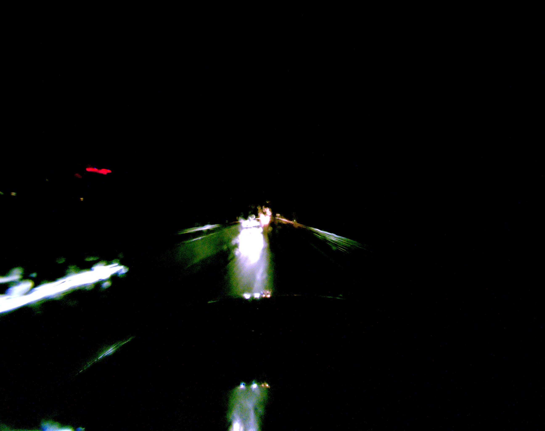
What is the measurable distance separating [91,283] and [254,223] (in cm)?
2338

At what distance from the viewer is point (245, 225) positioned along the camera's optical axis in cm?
2655

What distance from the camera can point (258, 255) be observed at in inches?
315

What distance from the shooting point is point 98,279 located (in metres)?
3.42

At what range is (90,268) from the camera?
3439 mm

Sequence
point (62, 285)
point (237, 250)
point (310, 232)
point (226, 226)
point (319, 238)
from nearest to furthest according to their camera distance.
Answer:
point (62, 285), point (237, 250), point (319, 238), point (310, 232), point (226, 226)

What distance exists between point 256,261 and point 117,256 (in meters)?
4.04

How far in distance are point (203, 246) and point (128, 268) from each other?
136 inches

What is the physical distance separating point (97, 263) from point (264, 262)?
430cm

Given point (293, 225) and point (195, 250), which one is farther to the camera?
point (293, 225)

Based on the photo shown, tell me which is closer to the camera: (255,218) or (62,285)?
(62,285)

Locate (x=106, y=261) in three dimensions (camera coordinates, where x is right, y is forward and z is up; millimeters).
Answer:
(-2979, 3588, -819)

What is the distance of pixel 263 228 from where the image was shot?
26427mm

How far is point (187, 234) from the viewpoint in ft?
20.9

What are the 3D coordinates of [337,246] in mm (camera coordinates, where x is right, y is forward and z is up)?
(2598, 8672, -1362)

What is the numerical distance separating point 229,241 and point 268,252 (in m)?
5.05

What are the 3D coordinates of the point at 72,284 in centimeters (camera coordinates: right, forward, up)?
(-335, 335, -114)

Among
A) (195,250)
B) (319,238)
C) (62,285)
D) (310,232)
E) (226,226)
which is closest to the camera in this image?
(62,285)

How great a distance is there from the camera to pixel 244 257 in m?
7.45

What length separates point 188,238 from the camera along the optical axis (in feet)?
20.4

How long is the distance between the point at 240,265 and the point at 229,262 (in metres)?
0.43

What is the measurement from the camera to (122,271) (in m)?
3.59

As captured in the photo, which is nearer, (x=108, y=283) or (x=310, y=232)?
(x=108, y=283)
